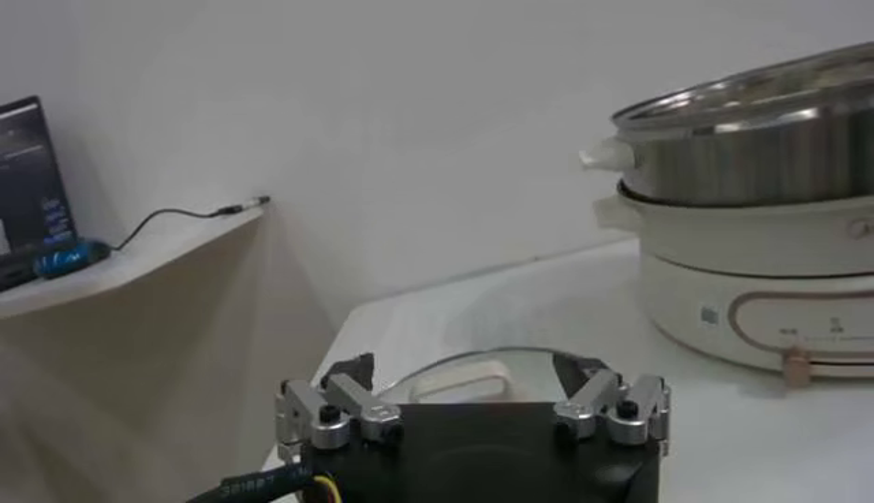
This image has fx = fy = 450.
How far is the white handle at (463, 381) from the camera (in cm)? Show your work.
True size ≈ 7.9 cm
Edge pixels: (416, 384), (511, 379)
Apparent size = √((511 - 416)² + (384 - 379)²) = 95 px
Depth = focal length × true size / apparent size = 450 × 7.9 / 95 = 37.4 cm
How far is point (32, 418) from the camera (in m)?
0.925
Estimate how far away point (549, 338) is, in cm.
51.3
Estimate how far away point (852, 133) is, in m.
0.271
